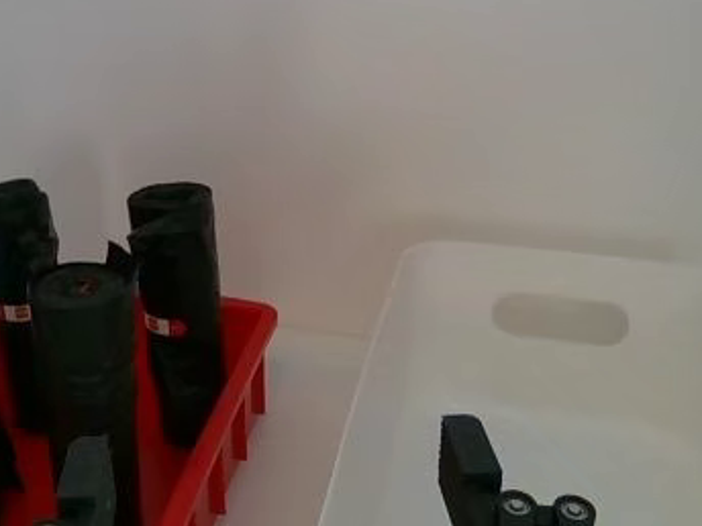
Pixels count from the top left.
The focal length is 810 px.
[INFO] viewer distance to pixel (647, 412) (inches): 20.5
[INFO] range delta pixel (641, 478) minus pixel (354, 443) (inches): 5.4
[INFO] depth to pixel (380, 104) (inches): 21.5
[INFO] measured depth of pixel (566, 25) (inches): 19.8
